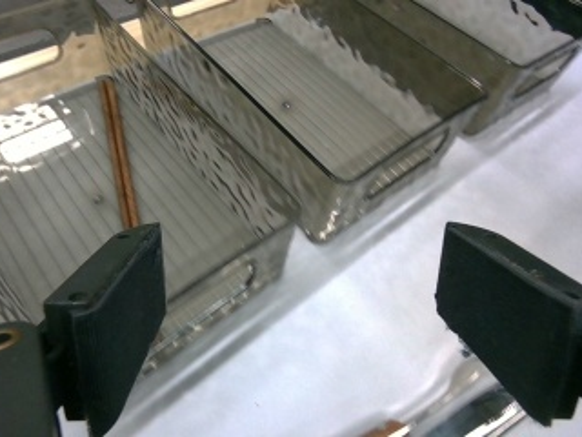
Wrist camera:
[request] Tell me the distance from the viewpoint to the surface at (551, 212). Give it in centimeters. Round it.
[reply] Around 34 centimeters.
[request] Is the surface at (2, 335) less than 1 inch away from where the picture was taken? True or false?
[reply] false
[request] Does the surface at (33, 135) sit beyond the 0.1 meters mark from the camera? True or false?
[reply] true
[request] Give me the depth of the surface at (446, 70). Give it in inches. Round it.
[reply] That's 12 inches.
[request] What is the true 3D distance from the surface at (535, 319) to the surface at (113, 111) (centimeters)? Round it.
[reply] Around 34 centimeters.
